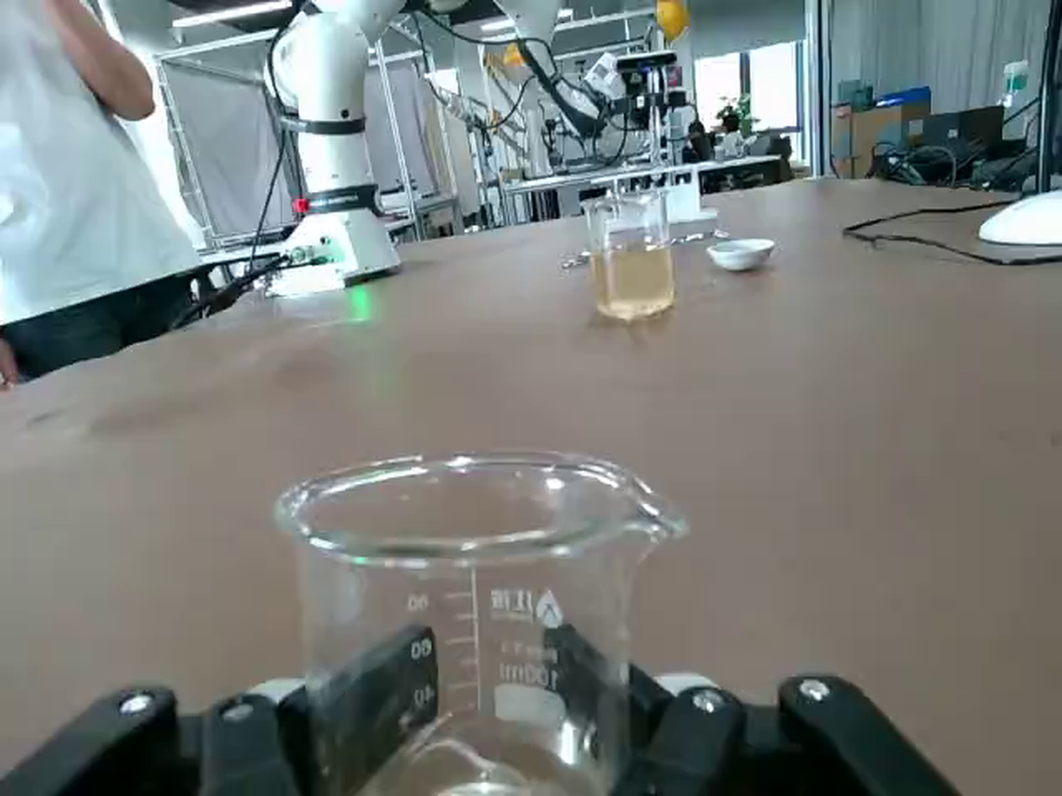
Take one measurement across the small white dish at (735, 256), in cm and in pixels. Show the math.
Real span ≈ 5.8 cm
Opposite edges: (711, 255), (769, 255)
Span in pixels = 769 - 711 = 58 px
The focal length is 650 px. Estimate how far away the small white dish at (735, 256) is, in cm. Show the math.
Distance from the camera = focal length * real span / span in pixels = 650 * 5.8 / 58 = 65.0 cm
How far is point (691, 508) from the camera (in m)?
0.254
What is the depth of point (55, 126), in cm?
109.3
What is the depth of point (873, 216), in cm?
89.6
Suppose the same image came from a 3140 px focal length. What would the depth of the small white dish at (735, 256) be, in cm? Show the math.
Distance from the camera = focal length * real span / span in pixels = 3140 * 5.8 / 58 = 314.0 cm
